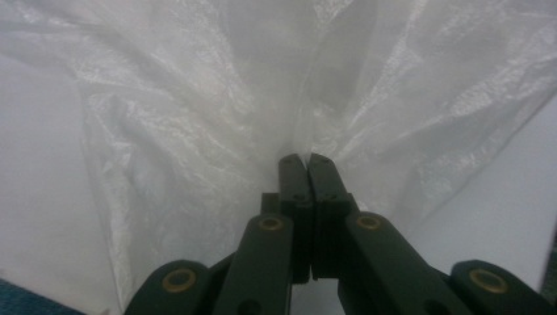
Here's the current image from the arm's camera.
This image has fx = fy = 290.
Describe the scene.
A black robotic gripper with brass-coloured round fittings reaches in from the bottom of the view. Its fingers meet at a crumpled, translucent sheet of plastic that looks like a bag. The plastic lies over a plain white surface, with a bit of blue at the lower left corner.

Can you tell if the spot at 469,225 is more than 200 millimeters away from the camera? (Y/N)
N

how far away is the spot at 501,112 from the camera in this shot
In mm, please.
It's about 118 millimeters away.

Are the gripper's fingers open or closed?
Closed

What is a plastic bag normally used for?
It is used for holding or carrying things.

